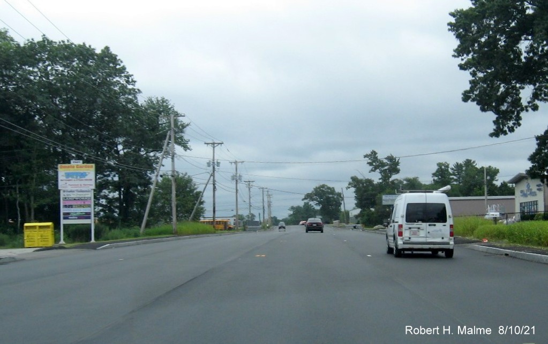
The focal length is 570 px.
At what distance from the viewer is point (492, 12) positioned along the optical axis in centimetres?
2538

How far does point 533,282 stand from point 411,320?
5.35m

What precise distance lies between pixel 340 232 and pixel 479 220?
2865 centimetres

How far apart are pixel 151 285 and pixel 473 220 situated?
24.8 meters

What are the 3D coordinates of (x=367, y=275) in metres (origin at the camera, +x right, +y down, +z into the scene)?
(2.37, 2.61, 14.32)

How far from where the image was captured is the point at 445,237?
764 inches

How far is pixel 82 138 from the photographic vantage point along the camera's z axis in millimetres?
55594

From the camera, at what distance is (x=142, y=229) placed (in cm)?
4938

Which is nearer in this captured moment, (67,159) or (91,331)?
(91,331)

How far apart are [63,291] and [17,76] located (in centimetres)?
4225

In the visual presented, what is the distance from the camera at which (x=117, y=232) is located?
43500 mm

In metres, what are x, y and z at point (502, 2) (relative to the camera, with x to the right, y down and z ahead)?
(10.02, -7.42, 24.84)

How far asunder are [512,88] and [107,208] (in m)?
47.5

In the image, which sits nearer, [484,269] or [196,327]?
[196,327]

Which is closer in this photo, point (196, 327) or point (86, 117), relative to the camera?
point (196, 327)

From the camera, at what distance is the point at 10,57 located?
48250mm

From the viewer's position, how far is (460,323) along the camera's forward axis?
8.21 m

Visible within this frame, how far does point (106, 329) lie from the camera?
8133 millimetres

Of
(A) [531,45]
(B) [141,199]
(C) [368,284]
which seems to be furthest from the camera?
(B) [141,199]

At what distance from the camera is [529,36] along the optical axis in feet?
86.3

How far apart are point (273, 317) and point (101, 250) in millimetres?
21027

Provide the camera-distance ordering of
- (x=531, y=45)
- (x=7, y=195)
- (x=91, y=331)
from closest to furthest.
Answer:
(x=91, y=331)
(x=531, y=45)
(x=7, y=195)

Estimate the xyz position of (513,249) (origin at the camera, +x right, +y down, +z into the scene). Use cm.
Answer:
(877, 285, 2078)
